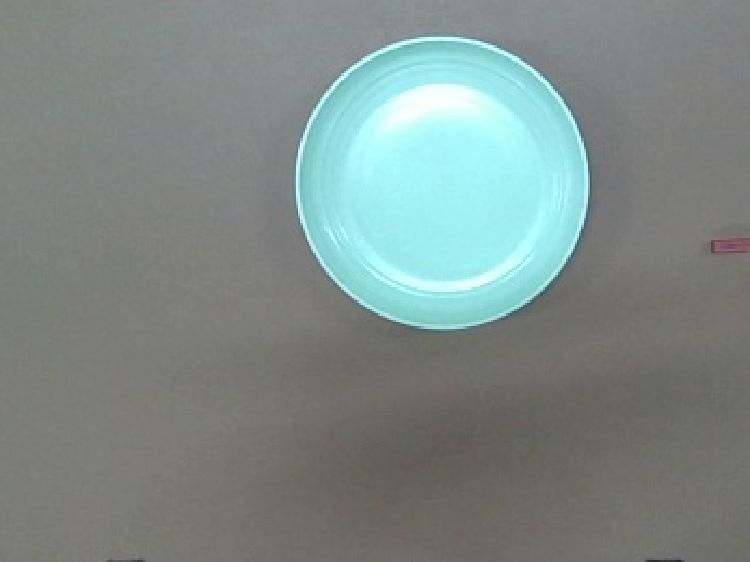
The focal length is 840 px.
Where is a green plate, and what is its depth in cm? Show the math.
Pixel: (442, 167)
Opposite edges: (442, 37), (442, 327)
Apparent size = 327 - 37 = 290 px
Real size ≈ 19.6 cm
Depth = focal length * real size / apparent size = 840 * 19.6 / 290 = 56.8 cm
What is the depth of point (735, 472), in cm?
62.0
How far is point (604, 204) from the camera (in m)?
0.589
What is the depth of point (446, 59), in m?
0.562
